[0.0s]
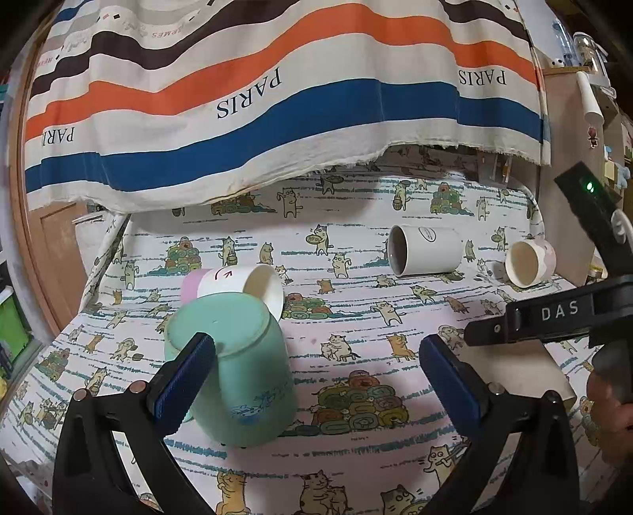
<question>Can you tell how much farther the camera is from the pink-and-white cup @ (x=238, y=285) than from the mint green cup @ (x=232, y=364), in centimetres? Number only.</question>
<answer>10.5</answer>
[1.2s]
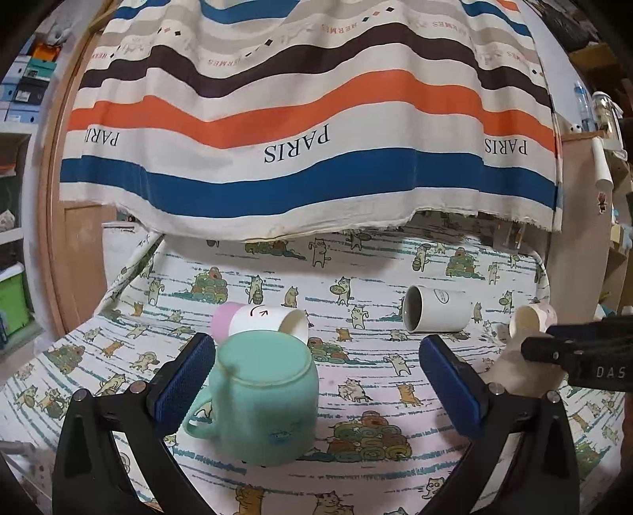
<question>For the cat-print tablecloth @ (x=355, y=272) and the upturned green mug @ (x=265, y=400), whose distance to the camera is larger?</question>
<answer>cat-print tablecloth</answer>
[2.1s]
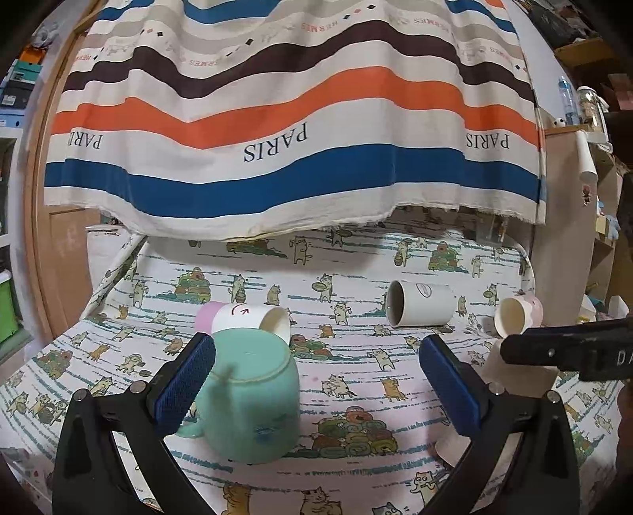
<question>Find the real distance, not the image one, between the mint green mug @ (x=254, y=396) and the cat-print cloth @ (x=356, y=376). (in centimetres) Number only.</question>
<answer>17.1</answer>
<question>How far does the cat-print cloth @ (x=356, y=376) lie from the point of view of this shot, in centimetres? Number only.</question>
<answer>26.8</answer>
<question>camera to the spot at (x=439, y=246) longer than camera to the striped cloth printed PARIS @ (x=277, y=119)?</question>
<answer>Yes.</answer>
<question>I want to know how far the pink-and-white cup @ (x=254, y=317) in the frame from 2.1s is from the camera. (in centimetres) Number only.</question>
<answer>24.8</answer>
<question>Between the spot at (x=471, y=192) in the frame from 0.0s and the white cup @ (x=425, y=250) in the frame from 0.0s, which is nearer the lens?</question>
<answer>white cup @ (x=425, y=250) in the frame from 0.0s</answer>
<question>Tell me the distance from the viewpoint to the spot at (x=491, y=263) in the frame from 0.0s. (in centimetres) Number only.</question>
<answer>40.6</answer>
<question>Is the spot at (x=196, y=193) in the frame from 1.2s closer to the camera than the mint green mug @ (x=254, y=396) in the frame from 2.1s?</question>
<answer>No.</answer>
